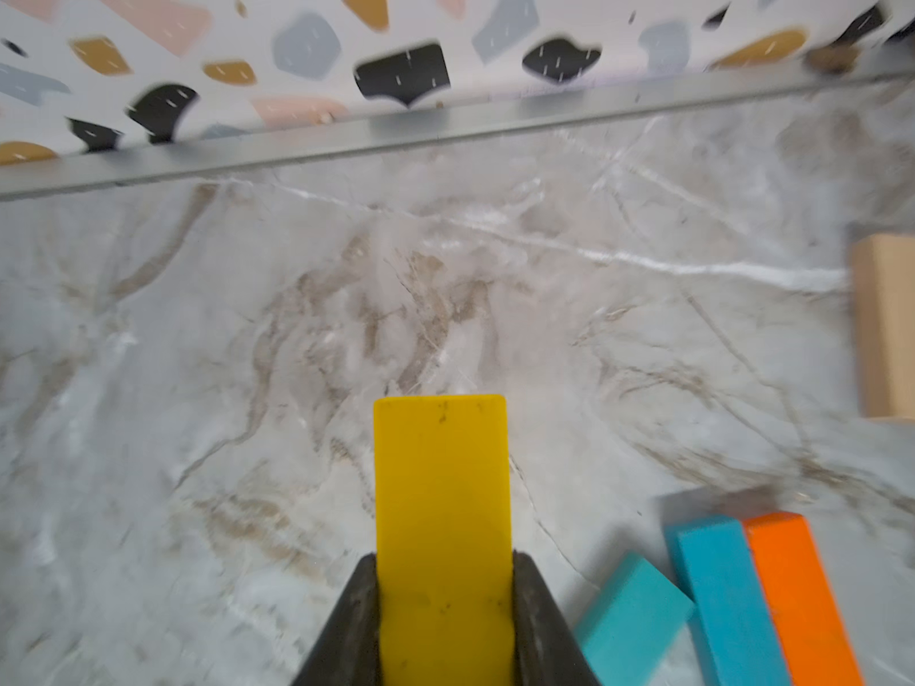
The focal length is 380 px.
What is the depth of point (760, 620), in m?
0.17
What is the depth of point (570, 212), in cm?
23.0
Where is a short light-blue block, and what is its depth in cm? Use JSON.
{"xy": [627, 630], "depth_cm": 16.9}
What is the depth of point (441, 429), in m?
0.08
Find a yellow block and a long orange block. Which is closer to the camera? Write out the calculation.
Yellow block: pixel (440, 439), depth: about 8.1 cm
Long orange block: pixel (818, 651), depth: about 16.8 cm
Compare the depths: 8.1 < 16.8
Closer to the camera: yellow block
